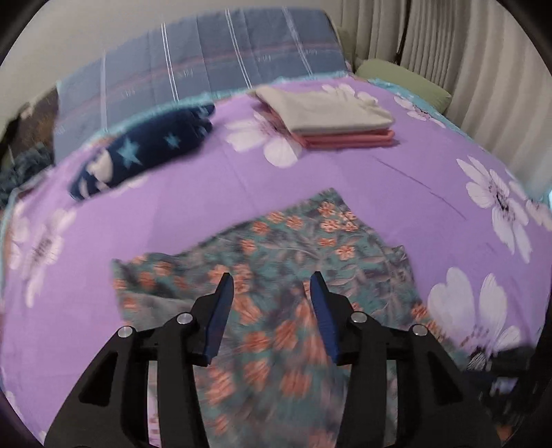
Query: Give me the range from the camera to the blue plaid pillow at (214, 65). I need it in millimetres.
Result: About 689 mm from the camera.
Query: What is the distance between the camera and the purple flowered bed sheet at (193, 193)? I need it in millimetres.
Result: Depth: 278 mm.
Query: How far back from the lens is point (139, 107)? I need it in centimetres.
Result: It's about 61.1 cm away.
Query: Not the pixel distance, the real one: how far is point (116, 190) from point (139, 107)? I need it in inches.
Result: 21.2 in
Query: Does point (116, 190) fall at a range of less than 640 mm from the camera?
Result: Yes.
